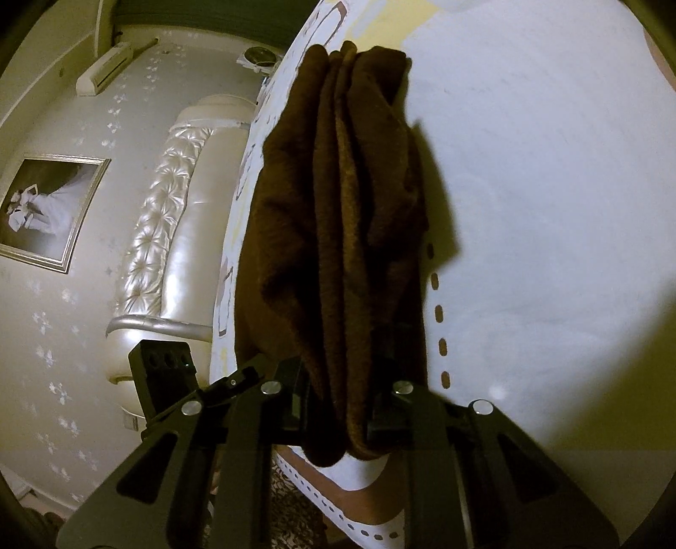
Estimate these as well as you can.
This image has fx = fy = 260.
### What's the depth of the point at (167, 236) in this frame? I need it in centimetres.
In this image, the depth of the point at (167, 236) is roughly 110 cm.

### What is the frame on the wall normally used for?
Displaying a picture

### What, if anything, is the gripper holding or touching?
It has the near end of a dark brown cloth between its jaws.

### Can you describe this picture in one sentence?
A gripper's black jaws are at a folded dark brown cloth lying on a pale patterned sheet, in a room with floral wallpaper, a shiny cream tufted piece of furniture and a framed picture on the wall.

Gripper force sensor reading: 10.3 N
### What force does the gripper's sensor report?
10.3 N

